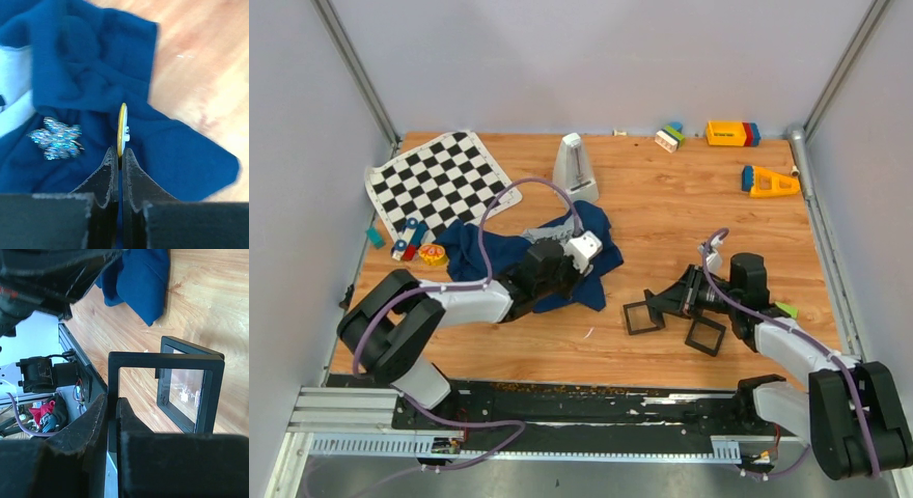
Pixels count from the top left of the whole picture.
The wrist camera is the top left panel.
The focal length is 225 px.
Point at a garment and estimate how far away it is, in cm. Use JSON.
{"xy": [76, 57], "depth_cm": 14.7}
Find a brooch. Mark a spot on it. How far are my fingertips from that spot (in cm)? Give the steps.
Where the fingertips would meet: pixel (121, 153), depth ≈ 14.9 cm
Brooch: pixel (122, 124), depth ≈ 13.5 cm
Ahead = object depth - fingertip depth = 13.5 - 14.9 = -1.4 cm
Right of the fingertips ≈ 0.1 cm
Down from the fingertips ≈ -1.9 cm
Total distance = √(ahead² + right² + down²) = √((-1.4)² + 0.1² + (-1.9)²) = 2.4 cm
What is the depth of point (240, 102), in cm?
18.3
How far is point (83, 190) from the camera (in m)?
0.08
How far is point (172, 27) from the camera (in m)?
0.20
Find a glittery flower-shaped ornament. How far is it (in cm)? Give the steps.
Pixel: (55, 143)
Edges: (31, 140), (80, 135)
Apparent size = √((80 - 31)² + (140 - 135)²) = 49 px
Physical size ≈ 3.8 cm
Depth = focal length · physical size / apparent size = 225 · 3.8 / 49 = 17.4 cm
